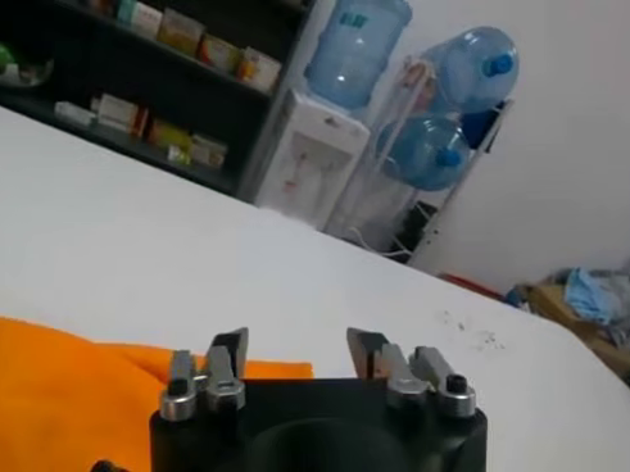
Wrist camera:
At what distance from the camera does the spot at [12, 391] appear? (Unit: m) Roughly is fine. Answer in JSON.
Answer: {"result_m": 0.2}
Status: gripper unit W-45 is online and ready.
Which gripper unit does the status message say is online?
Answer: The gripper unit online is W-45.
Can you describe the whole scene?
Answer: A black gripper with metal fittings is at the bottom of the view, above a white table with orange fabric at the left. Behind the table are dark shelves holding small boxes, a white water dispenser with a blue bottle on top, and a rack of more large bottles. At the right, some cluttered items sit against a pale wall.
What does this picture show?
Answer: It shows a black gripper over a white table with orange fabric on it, with a water dispenser, large water bottles and dark shelves behind.
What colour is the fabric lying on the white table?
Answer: The fabric is orange.
